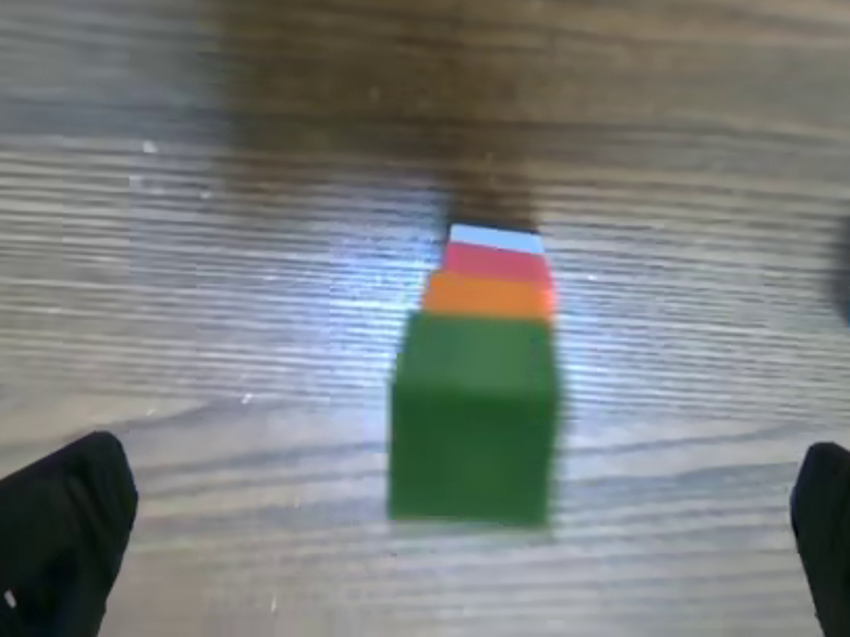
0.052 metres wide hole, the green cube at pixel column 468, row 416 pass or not yes
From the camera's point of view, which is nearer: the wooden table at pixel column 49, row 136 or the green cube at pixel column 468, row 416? the green cube
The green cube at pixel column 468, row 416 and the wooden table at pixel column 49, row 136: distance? 15.8 centimetres
